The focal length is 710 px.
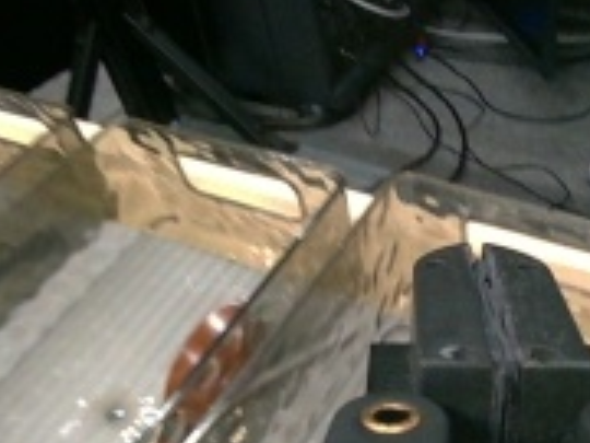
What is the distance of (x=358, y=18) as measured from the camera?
151.2 cm

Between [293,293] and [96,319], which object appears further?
[96,319]

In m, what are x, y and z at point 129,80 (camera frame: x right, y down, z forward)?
(-0.334, -0.291, 1.555)

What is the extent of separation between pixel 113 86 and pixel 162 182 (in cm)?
128.9

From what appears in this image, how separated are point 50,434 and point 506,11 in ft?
4.566

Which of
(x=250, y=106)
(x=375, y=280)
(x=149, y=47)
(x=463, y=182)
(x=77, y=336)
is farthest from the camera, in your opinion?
(x=250, y=106)

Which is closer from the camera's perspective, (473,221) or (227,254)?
(473,221)

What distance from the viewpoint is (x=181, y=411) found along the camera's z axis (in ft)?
0.910

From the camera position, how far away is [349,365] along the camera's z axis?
0.350 metres

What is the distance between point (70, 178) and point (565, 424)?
1.282ft

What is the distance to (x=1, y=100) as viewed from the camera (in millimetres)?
475

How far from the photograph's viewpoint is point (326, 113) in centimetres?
153.4

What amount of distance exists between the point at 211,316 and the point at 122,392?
0.193 ft

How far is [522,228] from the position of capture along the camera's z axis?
0.312 meters

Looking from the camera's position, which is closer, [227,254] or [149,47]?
[227,254]

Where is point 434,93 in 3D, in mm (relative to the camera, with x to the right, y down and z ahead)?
(317, -288, 1591)

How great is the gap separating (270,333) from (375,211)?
3.06 inches

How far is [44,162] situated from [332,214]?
0.576 feet

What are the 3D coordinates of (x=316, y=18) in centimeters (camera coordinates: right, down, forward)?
(4.6, -38.9, 138.9)

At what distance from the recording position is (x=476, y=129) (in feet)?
4.884

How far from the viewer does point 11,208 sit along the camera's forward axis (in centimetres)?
40.9

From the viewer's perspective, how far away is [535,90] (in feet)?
5.039

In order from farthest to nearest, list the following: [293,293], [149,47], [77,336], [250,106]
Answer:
[250,106], [149,47], [77,336], [293,293]
